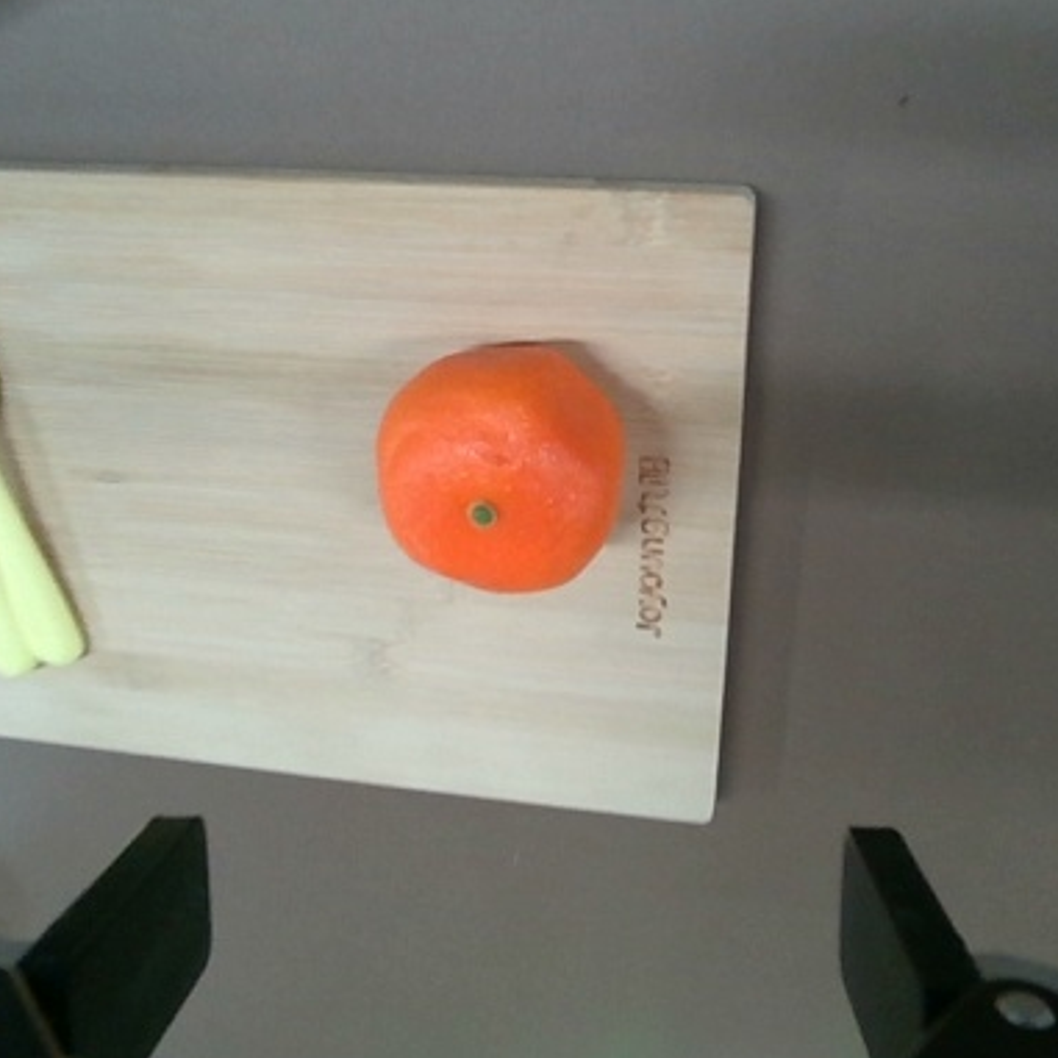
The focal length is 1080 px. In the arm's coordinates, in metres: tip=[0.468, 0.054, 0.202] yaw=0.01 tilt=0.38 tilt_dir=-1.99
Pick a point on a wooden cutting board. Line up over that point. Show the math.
Wooden cutting board: pixel (226, 356)
Spot straight below the gripper: (661, 416)
Gap right in the picture: about -0.146 m
Gap up in the picture: about 0.015 m
Picture right, in the arm's axes = (cos(yaw), sin(yaw)) = (cos(0.01), sin(0.01)) = (1.000, 0.010)
Picture up, in the arm's axes = (-sin(yaw), cos(yaw)) = (-0.010, 1.000)
Move = gap right * picture right + gap up * picture up = -0.146 * (1.000, 0.010) + 0.015 * (-0.010, 1.000) = (-0.146, 0.014) m
Target = tip + move = (0.468, 0.054) + (-0.146, 0.014) = (0.322, 0.068) m
Distance to move = sqrt((-0.146)^2 + 0.014^2) = 0.147 m
Lined up already (within 0.02 m)? 0.147 >= 0.02, so no
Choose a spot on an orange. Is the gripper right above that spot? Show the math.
Orange: pixel (501, 467)
Spot straight below the gripper: (661, 416)
Gap right in the picture: about -0.039 m
Gap up in the picture: about 0.004 m
Picture right, in the arm's axes = (cos(yaw), sin(yaw)) = (cos(0.01), sin(0.01)) = (1.000, 0.010)
Picture up, in the arm's axes = (-sin(yaw), cos(yaw)) = (-0.010, 1.000)
Move = gap right * picture right + gap up * picture up = -0.039 * (1.000, 0.010) + 0.004 * (-0.010, 1.000) = (-0.039, 0.004) m
Target = tip + move = (0.468, 0.054) + (-0.039, 0.004) = (0.429, 0.058) m
Distance to move = sqrt((-0.039)^2 + 0.004^2) = 0.039 m
Lined up (within 0.02 m)? 0.039 >= 0.02, so no
